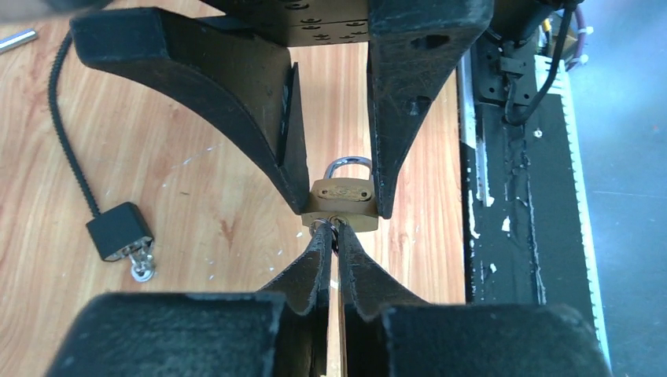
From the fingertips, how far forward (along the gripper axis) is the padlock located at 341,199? I'd say 2.1 cm.
